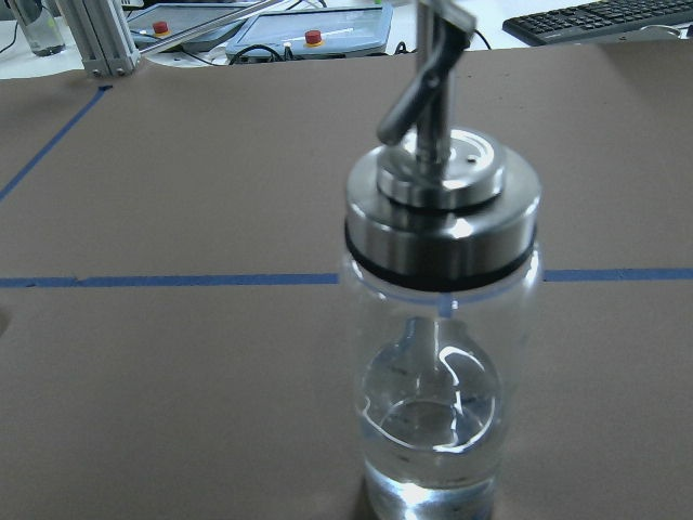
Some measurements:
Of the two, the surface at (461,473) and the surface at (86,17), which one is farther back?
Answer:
The surface at (86,17)
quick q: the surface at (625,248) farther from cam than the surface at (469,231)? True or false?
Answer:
True
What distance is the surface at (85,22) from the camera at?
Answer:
60.3 centimetres
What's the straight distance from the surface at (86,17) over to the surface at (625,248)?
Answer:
63.3 centimetres
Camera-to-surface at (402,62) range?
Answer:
61.8 centimetres
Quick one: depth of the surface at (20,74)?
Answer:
100.4 centimetres
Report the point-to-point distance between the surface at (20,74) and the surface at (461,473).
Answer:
117.1 centimetres
